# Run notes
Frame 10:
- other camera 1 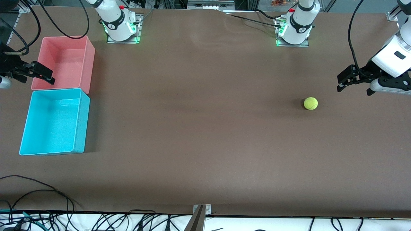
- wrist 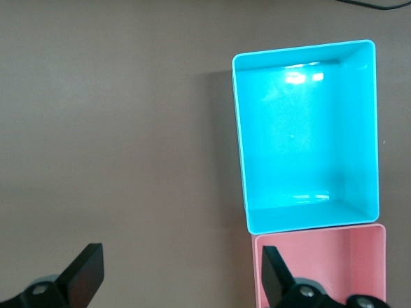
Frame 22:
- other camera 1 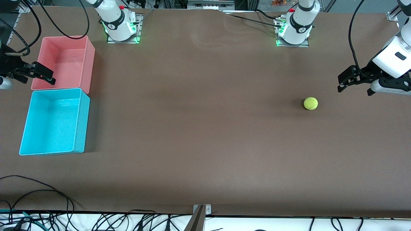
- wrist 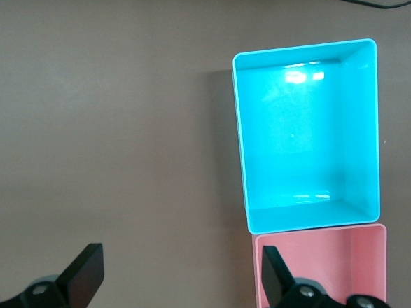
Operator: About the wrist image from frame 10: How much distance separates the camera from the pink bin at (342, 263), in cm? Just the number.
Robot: 60.6
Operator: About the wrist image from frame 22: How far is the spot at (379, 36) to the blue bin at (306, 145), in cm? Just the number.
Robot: 25.9
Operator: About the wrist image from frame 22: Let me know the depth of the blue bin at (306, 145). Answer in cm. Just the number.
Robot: 57.0
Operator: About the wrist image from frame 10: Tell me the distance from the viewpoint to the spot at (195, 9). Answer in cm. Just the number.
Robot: 53.4
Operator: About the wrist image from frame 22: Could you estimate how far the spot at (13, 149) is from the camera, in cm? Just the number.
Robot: 56.7
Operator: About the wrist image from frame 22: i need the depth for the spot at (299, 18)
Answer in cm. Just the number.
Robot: 53.5
